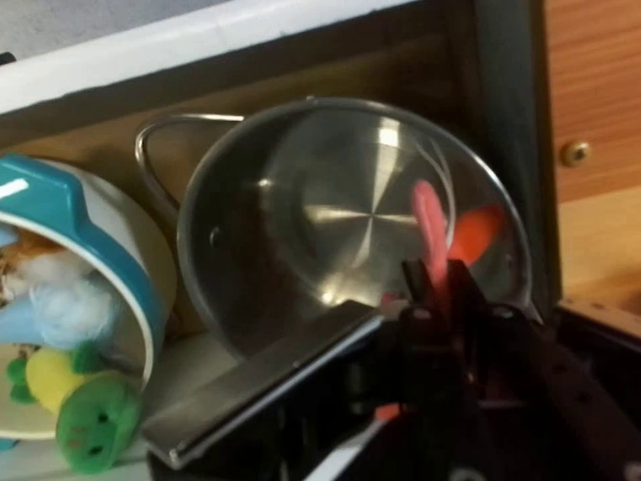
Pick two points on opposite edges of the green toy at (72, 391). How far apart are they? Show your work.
Real size: about 6.1 cm
Edges: (37, 351), (123, 451)
Size in the image = sqrt((123 - 37)^2 + (451 - 351)^2) = 132 px
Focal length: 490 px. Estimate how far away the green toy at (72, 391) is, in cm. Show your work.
Depth = focal length * real size / size in the image = 490 * 6.1 / 132 = 22.6 cm
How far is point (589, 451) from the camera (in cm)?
7.4
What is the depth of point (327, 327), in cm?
11.9
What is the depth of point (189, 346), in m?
0.265
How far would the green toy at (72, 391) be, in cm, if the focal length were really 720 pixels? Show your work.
Depth = focal length * real size / size in the image = 720 * 6.1 / 132 = 33.3 cm
